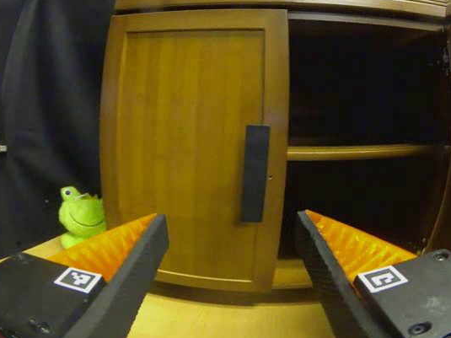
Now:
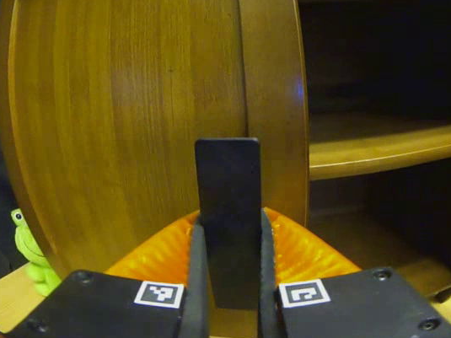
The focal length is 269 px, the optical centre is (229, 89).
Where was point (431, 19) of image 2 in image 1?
[401, 68]
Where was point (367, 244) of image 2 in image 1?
hidden
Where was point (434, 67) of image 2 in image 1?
[400, 103]
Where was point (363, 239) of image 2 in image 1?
hidden
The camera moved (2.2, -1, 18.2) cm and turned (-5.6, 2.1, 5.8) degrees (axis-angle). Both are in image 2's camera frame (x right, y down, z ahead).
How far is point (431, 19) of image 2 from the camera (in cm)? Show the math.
Match in image 1: (401, 68)
Lens distortion: too large to triangulate
Depth ≈ 34.9 cm
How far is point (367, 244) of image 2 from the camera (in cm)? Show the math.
Match in image 1: hidden, so can't triangulate
Depth ≈ 39.4 cm
